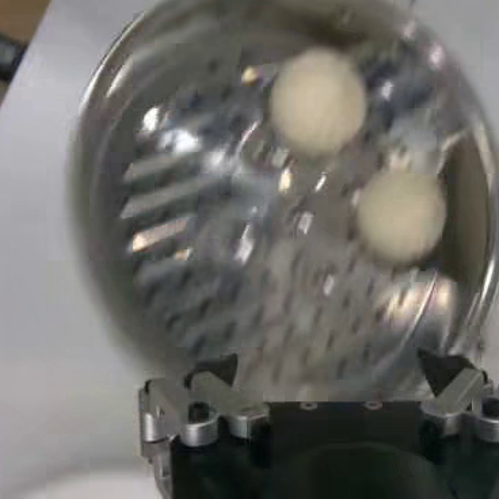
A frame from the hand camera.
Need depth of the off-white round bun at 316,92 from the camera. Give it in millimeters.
319 mm.

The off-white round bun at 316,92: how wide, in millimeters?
72 mm.

